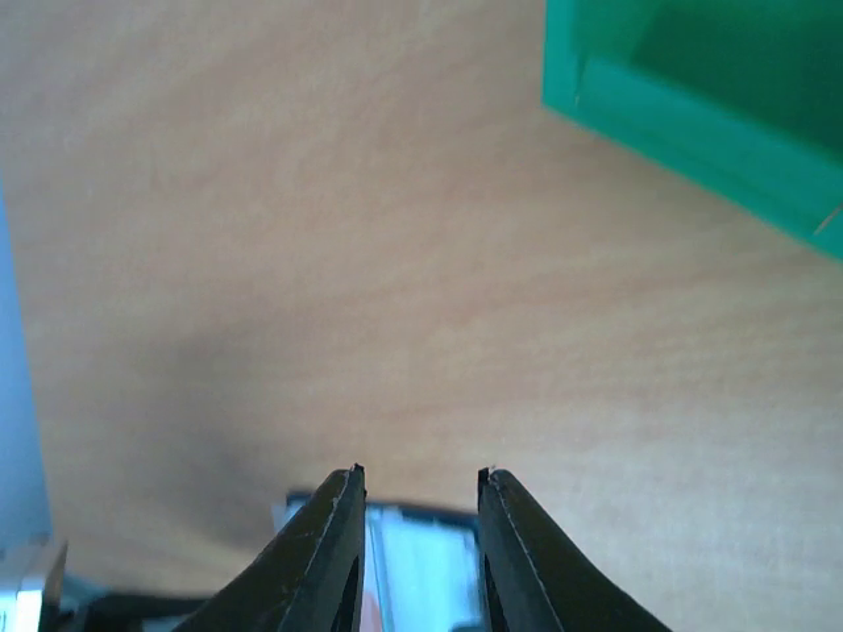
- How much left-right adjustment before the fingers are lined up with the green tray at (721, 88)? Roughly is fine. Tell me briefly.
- About 112 mm right, I think.
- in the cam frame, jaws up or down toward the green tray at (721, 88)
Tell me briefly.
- Up, in its own frame.
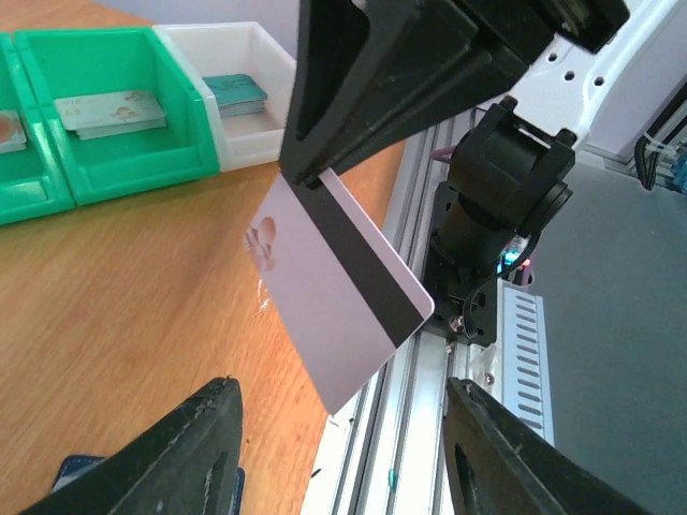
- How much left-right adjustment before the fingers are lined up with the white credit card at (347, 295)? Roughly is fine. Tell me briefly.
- About 1 mm right, I think.
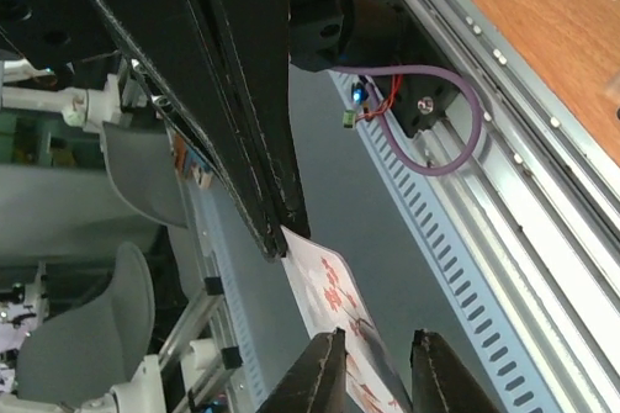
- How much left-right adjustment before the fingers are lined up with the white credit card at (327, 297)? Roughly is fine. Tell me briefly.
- About 12 mm left, I think.
